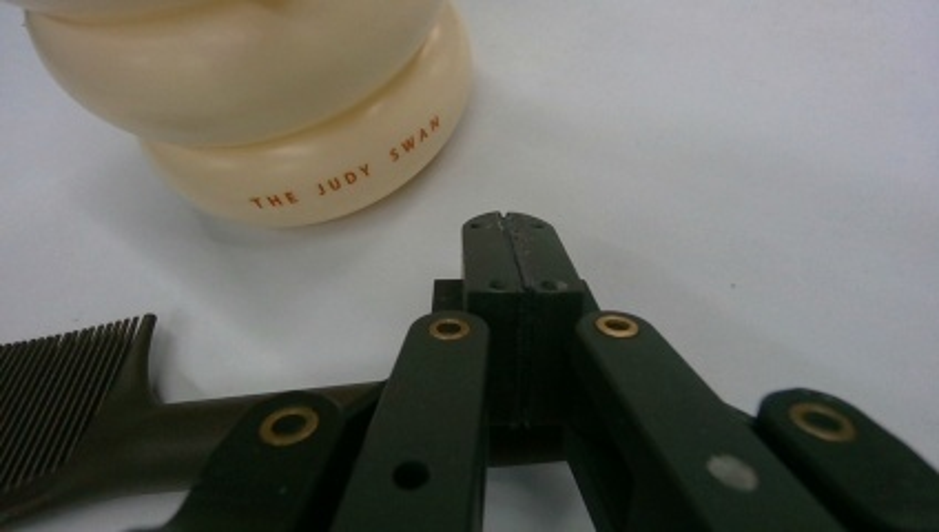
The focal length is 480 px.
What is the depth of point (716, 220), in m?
0.125
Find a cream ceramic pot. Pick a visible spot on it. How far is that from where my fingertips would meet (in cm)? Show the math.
Where the fingertips would meet: at (506, 293), depth ≈ 11.2 cm
Cream ceramic pot: at (226, 72), depth ≈ 9.5 cm
Forward = object depth - fingertip depth = 9.5 - 11.2 = -1.7 cm
Right of the fingertips ≈ -5.7 cm
Down from the fingertips ≈ -4.5 cm
Distance = sqrt(forward^2 + right^2 + down^2) = sqrt((-1.7)^2 + (-5.7)^2 + (-4.5)^2) = 7.5 cm
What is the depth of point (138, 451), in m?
0.103
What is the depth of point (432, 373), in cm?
6.5
